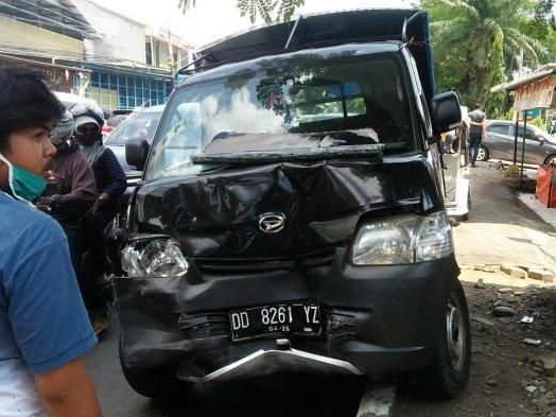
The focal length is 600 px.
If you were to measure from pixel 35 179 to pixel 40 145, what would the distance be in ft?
0.28

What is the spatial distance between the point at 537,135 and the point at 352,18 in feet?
61.1

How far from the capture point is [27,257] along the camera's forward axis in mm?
1301

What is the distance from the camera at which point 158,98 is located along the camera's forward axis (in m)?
38.0

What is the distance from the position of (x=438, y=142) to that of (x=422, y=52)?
1.56 meters

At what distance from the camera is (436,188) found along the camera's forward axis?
3145mm

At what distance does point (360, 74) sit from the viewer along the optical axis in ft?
12.9

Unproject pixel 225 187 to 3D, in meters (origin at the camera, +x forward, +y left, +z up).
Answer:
(2.98, 0.26, 0.11)

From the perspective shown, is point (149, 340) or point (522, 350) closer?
point (149, 340)

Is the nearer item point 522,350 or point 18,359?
point 18,359

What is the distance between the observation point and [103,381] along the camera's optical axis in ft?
13.7

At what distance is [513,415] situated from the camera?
3.41 meters

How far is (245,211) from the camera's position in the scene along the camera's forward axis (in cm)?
295

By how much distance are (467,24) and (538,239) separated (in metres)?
25.0

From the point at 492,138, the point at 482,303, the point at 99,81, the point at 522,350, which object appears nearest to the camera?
the point at 522,350

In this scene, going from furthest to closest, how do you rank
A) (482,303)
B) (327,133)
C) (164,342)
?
(482,303)
(327,133)
(164,342)

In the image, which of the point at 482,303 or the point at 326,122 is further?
the point at 482,303

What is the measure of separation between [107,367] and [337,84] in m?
2.63

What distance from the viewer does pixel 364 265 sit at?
285 cm

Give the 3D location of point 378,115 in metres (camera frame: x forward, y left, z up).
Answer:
(3.79, -0.64, 0.59)

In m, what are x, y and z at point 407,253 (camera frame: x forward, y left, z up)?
(2.88, -0.63, -0.22)

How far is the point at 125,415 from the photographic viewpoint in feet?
12.0

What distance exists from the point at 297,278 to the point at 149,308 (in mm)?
786
